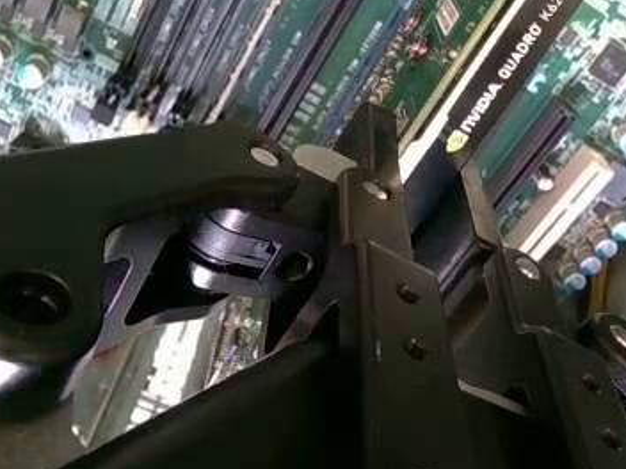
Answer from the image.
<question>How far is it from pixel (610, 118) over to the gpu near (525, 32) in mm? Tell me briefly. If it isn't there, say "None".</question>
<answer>roughly 124 millimeters</answer>
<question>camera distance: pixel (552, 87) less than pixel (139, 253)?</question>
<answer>No</answer>
